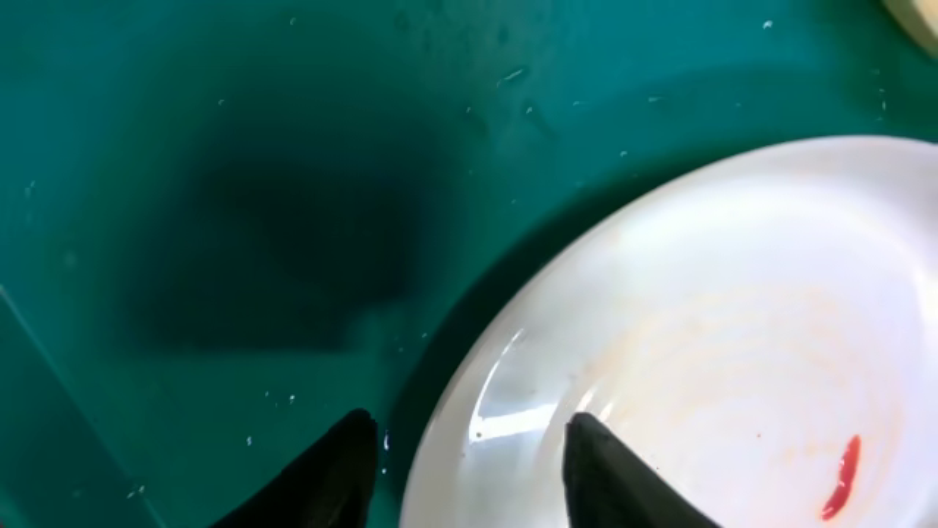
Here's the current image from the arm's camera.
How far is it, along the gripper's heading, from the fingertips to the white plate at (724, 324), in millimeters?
30 millimeters.
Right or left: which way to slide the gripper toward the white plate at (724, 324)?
Right.
